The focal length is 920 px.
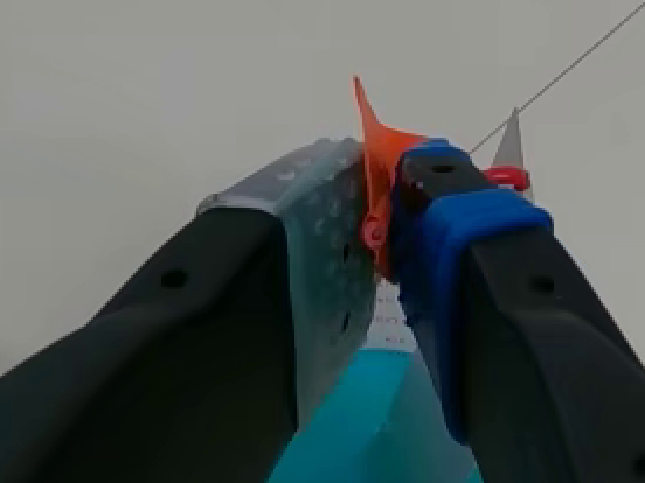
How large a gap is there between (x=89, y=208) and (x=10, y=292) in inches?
1.41

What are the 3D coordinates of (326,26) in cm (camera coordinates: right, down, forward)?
(0.2, -8.1, 34.6)

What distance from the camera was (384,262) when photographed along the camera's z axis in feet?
0.424

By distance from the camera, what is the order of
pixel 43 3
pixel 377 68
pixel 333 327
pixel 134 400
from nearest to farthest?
pixel 134 400, pixel 333 327, pixel 377 68, pixel 43 3

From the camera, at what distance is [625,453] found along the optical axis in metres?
0.066

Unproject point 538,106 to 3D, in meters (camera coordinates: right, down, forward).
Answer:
(0.076, -0.048, 0.314)

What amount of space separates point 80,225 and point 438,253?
235mm

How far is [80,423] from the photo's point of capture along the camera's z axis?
7.4 cm

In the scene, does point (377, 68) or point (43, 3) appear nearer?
point (377, 68)

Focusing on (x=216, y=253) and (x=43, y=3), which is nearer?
(x=216, y=253)

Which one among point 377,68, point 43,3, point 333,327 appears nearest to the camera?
point 333,327

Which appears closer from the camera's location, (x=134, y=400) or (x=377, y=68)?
(x=134, y=400)

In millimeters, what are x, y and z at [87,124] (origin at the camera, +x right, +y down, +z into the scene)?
(-82, -42, 340)

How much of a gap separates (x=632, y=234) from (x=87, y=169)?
18.6cm

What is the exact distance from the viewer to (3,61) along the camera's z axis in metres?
0.359

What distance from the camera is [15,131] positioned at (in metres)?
0.342

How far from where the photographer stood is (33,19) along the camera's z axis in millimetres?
367

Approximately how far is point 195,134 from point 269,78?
0.034 m

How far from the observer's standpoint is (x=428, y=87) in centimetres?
32.5

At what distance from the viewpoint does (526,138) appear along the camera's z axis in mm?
309

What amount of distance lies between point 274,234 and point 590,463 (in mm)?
48

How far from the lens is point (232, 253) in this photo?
98mm

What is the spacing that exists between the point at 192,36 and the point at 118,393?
0.955 ft
